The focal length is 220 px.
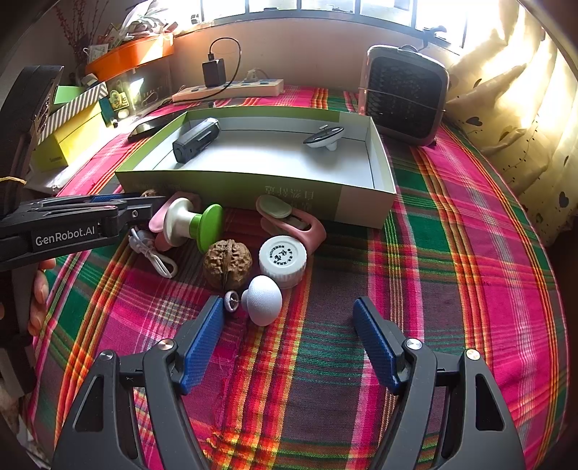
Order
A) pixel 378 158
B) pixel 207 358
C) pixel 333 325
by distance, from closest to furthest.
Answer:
pixel 207 358
pixel 333 325
pixel 378 158

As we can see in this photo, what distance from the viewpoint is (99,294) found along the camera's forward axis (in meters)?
0.121

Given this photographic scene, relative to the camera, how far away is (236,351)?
106 mm

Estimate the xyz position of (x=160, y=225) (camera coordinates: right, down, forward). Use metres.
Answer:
(-0.084, -0.011, 0.131)

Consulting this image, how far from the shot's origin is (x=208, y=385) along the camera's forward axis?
0.307ft

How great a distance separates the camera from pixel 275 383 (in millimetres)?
96

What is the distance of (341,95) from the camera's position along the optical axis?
1.309 ft

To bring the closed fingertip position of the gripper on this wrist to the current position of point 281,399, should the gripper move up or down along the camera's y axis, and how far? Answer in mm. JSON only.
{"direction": "down", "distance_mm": 41}

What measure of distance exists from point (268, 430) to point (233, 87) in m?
0.511

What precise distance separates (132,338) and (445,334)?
0.197 m

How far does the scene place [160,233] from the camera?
0.430ft

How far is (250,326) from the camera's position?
0.379 ft

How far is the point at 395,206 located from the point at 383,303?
0.092 meters

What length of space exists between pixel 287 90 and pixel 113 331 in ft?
1.671

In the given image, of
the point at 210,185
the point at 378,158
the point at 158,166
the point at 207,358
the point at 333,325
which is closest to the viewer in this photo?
the point at 207,358

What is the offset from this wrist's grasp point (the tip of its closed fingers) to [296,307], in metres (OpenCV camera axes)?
(0.004, 0.000, -0.007)

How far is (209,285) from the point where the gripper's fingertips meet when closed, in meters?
0.050

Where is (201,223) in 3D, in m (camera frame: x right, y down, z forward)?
(-0.051, -0.011, 0.125)

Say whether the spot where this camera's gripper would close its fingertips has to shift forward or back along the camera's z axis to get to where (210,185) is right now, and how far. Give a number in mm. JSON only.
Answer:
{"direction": "forward", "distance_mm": 22}

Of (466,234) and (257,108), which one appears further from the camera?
(257,108)

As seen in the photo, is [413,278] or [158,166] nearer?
[413,278]

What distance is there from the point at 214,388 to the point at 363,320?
84 millimetres

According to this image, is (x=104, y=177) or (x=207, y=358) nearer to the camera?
(x=207, y=358)

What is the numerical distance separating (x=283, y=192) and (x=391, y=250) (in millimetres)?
85

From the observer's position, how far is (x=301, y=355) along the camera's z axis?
0.346 ft

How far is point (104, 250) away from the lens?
147 mm

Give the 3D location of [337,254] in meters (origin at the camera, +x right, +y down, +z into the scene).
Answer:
(0.033, 0.008, 0.144)
